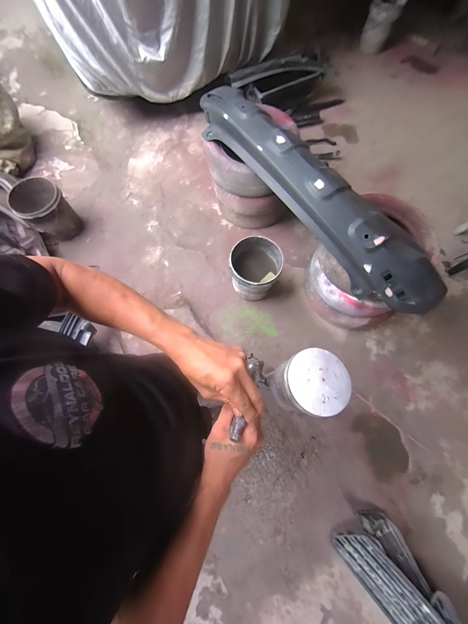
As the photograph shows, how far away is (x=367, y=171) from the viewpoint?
190.1cm

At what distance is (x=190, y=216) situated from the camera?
1.704 m

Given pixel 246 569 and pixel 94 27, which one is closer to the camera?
pixel 246 569

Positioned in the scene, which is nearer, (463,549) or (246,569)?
(246,569)

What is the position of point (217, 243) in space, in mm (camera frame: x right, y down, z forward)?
(-122, -507, 1644)

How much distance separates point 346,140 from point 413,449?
7.568ft

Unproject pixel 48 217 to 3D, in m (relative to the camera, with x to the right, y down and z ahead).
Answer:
(-1.191, -0.604, 1.425)

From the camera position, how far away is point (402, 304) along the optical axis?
0.949m

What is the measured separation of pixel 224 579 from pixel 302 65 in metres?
3.292

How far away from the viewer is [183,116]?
6.329 ft

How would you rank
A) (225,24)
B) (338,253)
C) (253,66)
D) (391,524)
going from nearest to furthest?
(338,253) < (391,524) < (225,24) < (253,66)

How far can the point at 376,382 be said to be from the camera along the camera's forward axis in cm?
141.7

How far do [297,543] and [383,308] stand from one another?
1288 millimetres

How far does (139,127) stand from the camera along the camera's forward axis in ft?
6.162

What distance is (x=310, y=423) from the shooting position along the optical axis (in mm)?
1296

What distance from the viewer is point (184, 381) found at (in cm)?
41.7

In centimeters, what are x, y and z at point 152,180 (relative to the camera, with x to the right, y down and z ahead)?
(-65.3, -105.1, 177.0)

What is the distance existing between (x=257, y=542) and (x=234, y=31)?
10.353 ft

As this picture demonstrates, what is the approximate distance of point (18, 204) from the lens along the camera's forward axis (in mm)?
1490

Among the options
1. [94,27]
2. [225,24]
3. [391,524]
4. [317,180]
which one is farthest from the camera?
[225,24]

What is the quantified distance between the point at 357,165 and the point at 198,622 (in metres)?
3.082

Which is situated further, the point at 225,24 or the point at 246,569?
the point at 225,24

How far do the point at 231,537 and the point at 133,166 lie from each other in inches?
98.55
